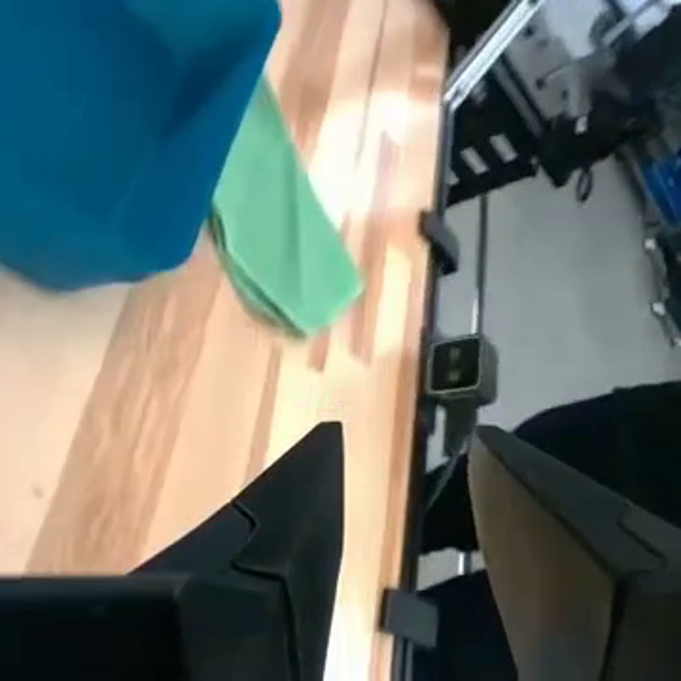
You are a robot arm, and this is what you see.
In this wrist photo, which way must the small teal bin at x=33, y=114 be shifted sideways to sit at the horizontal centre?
right
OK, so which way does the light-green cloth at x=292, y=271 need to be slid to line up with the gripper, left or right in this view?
right
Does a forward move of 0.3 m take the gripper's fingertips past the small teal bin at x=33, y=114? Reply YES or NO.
YES
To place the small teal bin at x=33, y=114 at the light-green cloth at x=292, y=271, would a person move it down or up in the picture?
down
